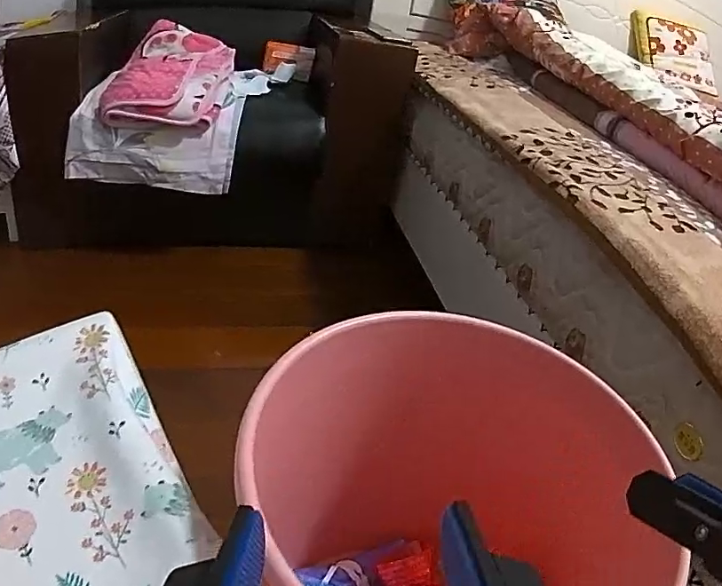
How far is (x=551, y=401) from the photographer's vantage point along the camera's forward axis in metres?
0.316

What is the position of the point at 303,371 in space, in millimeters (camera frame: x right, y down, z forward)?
(-29, 39, 273)

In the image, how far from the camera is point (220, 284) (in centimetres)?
120.2

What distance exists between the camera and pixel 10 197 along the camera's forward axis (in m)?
1.151

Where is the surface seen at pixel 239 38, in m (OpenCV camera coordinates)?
(-0.329, -0.719, 1.385)

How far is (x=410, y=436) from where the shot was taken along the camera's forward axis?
1.157 feet

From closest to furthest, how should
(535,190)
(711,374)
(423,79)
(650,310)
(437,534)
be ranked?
(437,534) → (711,374) → (650,310) → (535,190) → (423,79)

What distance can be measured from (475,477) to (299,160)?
955mm

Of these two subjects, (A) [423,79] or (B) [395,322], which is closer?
(B) [395,322]

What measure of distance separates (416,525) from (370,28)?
4.226ft

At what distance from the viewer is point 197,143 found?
108.9 cm

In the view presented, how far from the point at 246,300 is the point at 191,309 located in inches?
4.77

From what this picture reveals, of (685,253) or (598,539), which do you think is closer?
(598,539)

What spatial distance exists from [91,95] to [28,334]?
535 millimetres

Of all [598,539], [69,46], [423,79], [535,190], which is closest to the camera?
[598,539]

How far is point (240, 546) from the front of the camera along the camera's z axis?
0.095m

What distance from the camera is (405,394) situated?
33.5 cm

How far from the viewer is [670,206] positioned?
0.689 m

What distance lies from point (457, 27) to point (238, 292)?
1005mm

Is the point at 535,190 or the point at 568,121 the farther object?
the point at 568,121

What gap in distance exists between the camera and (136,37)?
1.319 meters

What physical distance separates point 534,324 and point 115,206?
0.948 metres

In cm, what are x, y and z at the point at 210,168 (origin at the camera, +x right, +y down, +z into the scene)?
(-31.7, -27.3, 112.1)
